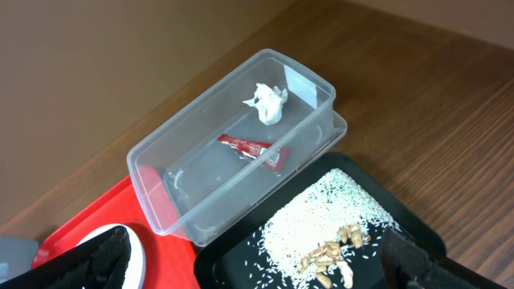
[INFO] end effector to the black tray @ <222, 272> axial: 19 cm
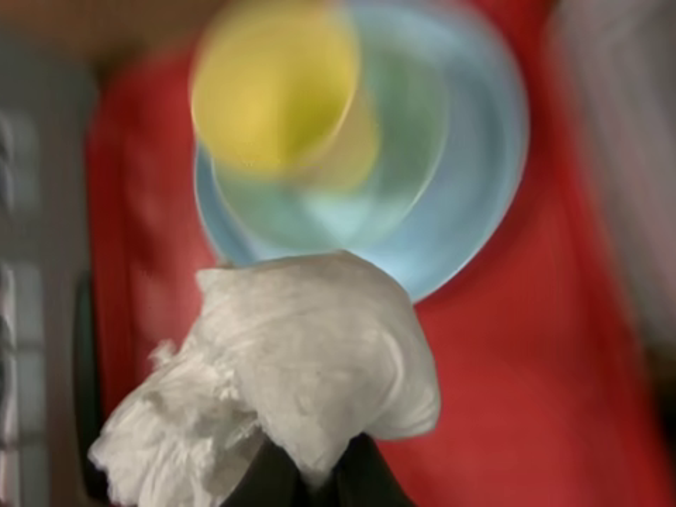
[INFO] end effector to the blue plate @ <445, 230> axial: 14 cm
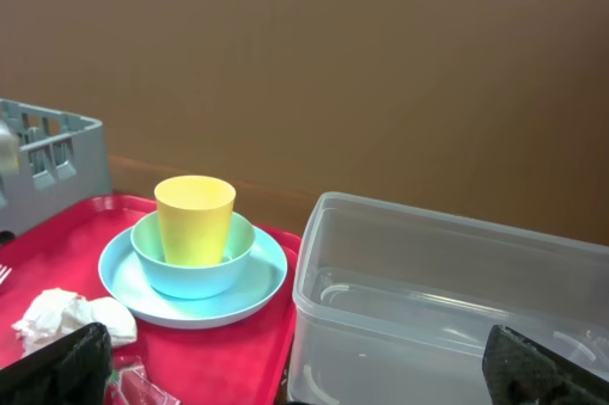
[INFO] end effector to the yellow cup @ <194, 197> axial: 27 cm
